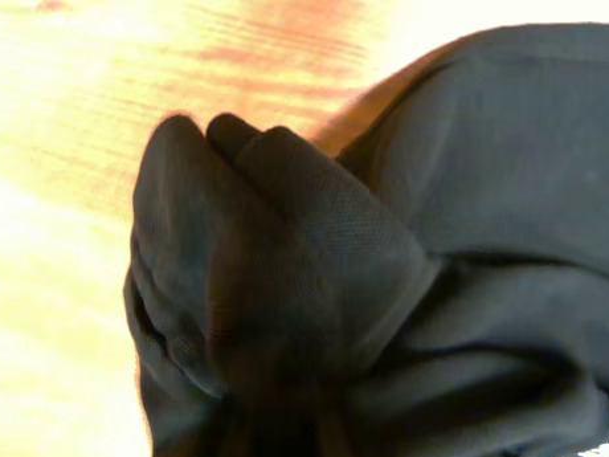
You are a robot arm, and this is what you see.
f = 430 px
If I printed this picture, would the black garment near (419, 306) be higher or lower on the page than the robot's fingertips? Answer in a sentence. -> The black garment near (419, 306) is higher in the picture.
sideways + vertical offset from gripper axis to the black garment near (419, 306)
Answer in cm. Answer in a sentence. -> Shift 6.7cm right and 5.3cm down.
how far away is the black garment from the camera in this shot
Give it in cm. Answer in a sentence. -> I'd say 21.6cm.
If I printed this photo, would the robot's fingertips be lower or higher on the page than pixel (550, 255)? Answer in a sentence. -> The robot's fingertips are lower in the photo.
